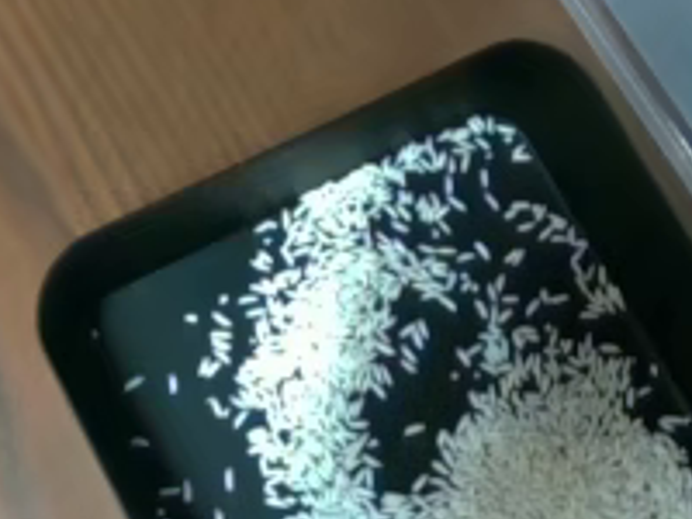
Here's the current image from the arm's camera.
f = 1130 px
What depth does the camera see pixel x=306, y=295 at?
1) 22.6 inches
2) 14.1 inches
2) 14.1 inches
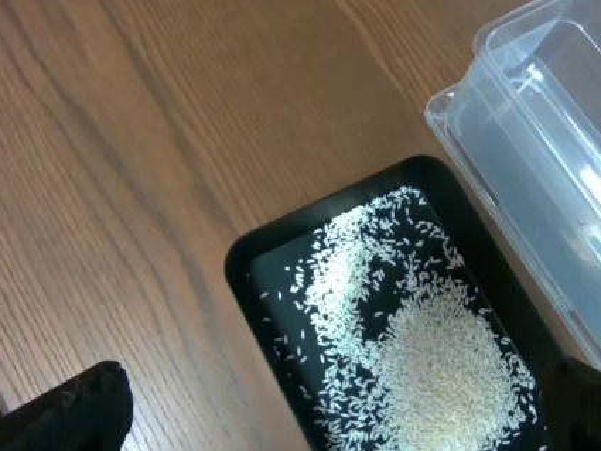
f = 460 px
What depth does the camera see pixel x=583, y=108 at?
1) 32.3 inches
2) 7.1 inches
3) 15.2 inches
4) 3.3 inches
3) 15.2 inches
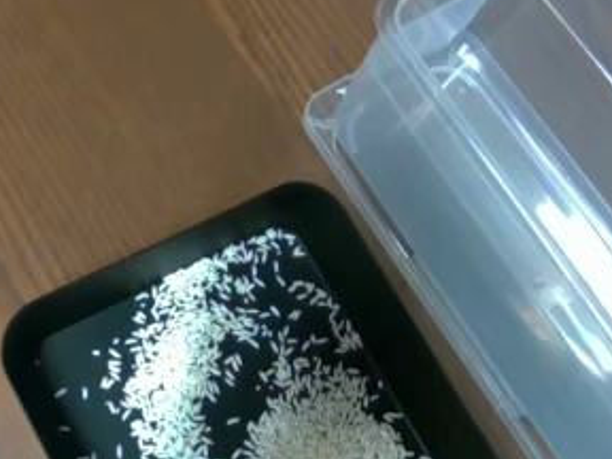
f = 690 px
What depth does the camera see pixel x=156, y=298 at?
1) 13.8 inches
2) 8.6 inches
1) 13.8 inches
